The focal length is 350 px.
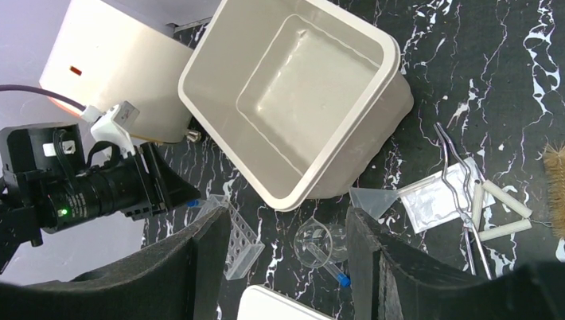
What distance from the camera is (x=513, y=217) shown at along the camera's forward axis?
35.3 cm

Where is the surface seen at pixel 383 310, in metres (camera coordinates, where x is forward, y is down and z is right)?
(0.076, 0.034, 0.023)

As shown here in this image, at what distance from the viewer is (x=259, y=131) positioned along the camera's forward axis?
551 millimetres

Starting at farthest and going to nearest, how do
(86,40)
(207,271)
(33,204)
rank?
(86,40) > (33,204) > (207,271)

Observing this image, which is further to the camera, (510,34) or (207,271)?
(510,34)

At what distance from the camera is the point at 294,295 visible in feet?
1.69

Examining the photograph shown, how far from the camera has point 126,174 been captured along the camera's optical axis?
0.44 m

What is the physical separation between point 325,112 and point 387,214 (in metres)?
0.18

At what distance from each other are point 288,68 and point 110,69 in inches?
10.68

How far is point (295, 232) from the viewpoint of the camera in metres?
0.53

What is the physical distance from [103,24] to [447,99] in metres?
0.49

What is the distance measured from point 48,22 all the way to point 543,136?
82.5cm

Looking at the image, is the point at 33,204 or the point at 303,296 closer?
the point at 33,204

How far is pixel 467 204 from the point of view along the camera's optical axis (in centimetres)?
38.1

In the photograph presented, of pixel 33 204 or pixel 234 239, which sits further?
pixel 234 239

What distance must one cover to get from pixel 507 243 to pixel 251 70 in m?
0.44

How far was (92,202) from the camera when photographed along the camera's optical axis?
1.326 ft

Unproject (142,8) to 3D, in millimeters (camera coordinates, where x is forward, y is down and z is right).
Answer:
(801, -338, -311)

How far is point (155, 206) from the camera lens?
0.46 meters

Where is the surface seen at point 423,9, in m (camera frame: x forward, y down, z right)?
(0.458, -0.203, 0.191)

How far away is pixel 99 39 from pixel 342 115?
14.52 inches

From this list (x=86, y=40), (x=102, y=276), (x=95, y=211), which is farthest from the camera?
(x=86, y=40)

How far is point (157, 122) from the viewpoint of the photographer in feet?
1.94
